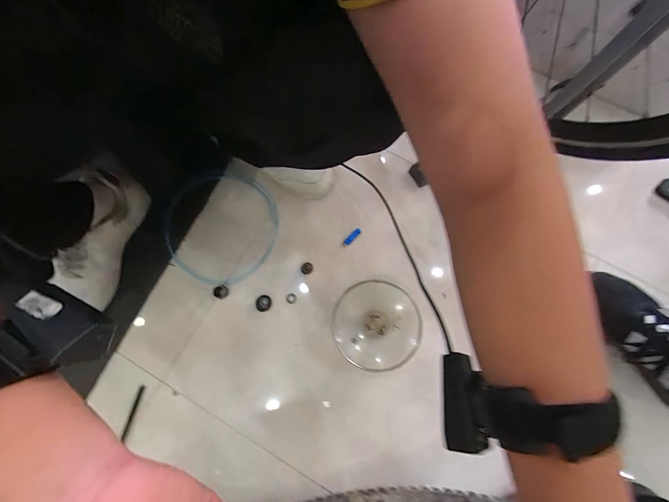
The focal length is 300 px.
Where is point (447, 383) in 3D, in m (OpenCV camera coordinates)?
(0.090, 0.106, 0.241)

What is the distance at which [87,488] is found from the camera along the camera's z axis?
0.154 meters

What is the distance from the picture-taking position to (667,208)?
0.608 m

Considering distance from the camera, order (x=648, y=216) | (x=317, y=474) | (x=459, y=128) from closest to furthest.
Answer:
(x=459, y=128)
(x=317, y=474)
(x=648, y=216)

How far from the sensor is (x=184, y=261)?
0.586 m

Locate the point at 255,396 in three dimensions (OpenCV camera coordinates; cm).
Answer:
(-13.8, 25.5, 53.2)

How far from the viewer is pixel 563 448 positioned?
0.165 meters

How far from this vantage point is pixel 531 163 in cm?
18.0

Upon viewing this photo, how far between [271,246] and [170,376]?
294 millimetres

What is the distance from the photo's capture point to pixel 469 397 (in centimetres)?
22.3

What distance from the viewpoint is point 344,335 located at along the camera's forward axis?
537 millimetres

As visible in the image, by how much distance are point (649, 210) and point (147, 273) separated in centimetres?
103.0

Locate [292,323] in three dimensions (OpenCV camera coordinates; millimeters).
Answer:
(-76, 132, 556)

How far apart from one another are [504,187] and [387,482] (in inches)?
20.50

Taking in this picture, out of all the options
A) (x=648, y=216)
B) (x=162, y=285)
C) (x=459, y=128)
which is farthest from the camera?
(x=648, y=216)

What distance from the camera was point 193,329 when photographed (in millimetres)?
560

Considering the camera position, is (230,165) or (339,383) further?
(230,165)

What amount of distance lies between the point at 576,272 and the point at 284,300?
0.459 meters

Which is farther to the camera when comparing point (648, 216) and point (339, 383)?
point (648, 216)

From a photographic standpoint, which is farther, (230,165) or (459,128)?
(230,165)

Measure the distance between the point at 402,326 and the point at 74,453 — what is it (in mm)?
447

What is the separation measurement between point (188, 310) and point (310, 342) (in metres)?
0.238

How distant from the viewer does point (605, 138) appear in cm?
55.4
